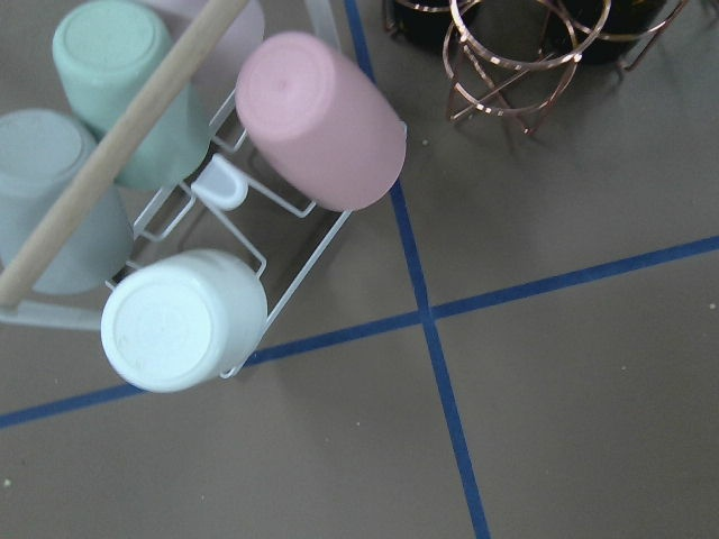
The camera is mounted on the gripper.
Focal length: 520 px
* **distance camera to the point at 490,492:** 36.6 centimeters
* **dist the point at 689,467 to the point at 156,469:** 37.8 centimeters
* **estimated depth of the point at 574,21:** 34.5 centimeters
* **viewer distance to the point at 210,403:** 39.1 centimeters
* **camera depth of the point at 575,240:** 38.2 centimeters
